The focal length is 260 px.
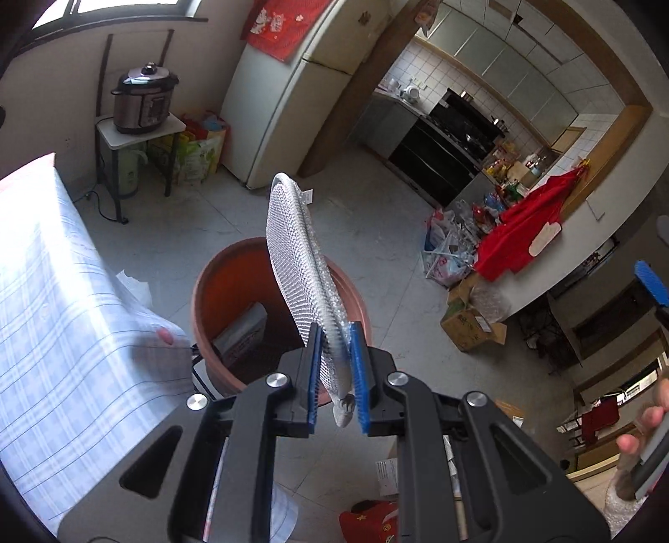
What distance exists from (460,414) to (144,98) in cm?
113.6

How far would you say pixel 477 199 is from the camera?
8.119 feet

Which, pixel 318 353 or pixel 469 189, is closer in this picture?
pixel 318 353

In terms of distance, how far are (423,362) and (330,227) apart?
3.336 feet

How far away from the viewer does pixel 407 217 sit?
2.316 meters

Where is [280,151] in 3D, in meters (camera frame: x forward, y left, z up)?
(1.376, 0.321, 0.683)

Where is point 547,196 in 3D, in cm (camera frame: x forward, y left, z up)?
(109.5, -126.5, 42.5)

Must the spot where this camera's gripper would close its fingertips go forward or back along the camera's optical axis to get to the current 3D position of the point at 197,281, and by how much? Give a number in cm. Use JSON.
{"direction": "forward", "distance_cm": 15.5}

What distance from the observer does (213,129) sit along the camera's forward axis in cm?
119.4

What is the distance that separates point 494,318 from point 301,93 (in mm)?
1887

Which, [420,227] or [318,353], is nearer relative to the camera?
[318,353]

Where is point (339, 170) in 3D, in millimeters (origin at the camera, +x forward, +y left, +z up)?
(2206, -41, 877)

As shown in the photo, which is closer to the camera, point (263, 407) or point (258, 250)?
point (263, 407)

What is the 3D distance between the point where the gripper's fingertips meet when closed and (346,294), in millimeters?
285

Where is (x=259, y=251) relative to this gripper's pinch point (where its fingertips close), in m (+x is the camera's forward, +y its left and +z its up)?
(0.250, 0.115, 0.060)

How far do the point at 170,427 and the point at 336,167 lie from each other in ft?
7.748

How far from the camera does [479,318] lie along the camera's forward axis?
1449mm

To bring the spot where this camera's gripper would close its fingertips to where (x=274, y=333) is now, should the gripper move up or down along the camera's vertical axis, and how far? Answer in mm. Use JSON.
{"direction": "down", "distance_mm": 96}

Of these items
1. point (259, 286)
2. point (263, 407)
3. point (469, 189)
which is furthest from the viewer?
point (469, 189)

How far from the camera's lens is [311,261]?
12.3cm

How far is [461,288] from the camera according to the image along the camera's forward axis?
1680 millimetres

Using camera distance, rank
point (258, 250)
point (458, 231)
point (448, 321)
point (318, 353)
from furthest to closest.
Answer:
point (458, 231) > point (448, 321) > point (258, 250) > point (318, 353)

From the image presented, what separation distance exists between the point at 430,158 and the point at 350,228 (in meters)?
1.609

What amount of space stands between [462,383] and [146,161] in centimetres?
224.7

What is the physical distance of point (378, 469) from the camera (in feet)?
2.769

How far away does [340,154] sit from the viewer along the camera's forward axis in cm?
244.2

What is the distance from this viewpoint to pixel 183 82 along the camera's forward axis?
3.108 ft
